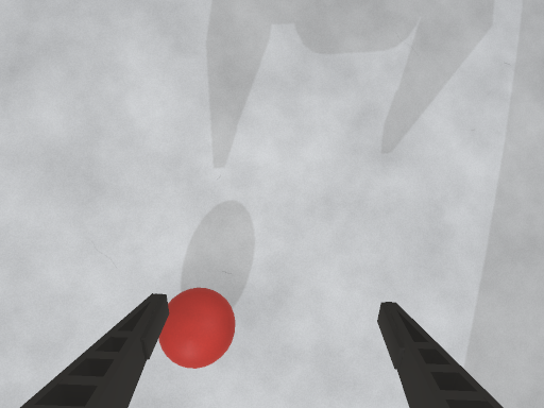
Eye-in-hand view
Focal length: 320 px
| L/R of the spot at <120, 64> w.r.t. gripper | left |
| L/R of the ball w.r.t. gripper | left |
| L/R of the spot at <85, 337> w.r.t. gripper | left |
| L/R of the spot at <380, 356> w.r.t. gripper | right |
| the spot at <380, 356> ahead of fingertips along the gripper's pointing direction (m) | 0.032 |
